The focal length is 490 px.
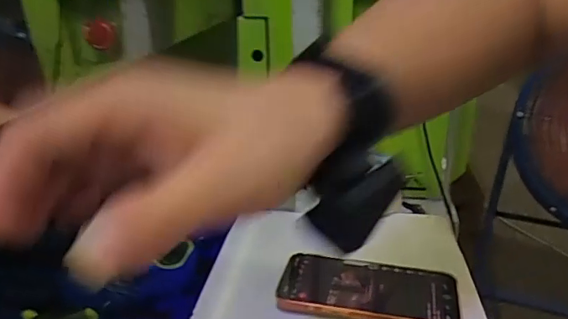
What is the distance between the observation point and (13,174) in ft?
0.629

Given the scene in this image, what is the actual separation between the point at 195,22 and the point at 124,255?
47.3cm

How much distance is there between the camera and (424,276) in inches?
18.01

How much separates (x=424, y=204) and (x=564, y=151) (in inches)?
31.52

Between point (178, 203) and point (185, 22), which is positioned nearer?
point (178, 203)

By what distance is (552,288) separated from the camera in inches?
58.38

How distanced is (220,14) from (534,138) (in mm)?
1003

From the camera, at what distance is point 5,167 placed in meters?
0.190

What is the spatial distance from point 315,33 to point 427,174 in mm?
247

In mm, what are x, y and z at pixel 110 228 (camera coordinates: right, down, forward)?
(-61, 25, 177)

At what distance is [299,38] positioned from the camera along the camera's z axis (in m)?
0.533

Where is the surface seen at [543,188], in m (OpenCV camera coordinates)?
(0.666, 0.076, 1.209)

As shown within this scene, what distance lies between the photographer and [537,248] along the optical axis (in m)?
1.618

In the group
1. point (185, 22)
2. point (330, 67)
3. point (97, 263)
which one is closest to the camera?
point (97, 263)

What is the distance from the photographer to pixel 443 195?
0.662m

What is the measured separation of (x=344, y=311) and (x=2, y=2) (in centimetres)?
57.3

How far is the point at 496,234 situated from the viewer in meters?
1.623

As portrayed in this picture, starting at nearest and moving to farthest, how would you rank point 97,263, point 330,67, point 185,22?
1. point 97,263
2. point 330,67
3. point 185,22

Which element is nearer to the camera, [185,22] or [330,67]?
[330,67]

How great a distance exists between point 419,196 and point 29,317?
469mm

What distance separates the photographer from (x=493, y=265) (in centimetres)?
155.3

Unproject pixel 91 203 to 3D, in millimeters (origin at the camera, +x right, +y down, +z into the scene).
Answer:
(-98, 23, 258)
